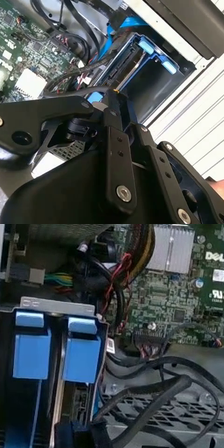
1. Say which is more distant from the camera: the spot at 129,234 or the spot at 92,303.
The spot at 129,234
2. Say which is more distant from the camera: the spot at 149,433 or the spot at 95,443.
The spot at 149,433
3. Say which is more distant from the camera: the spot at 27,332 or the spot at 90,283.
The spot at 90,283
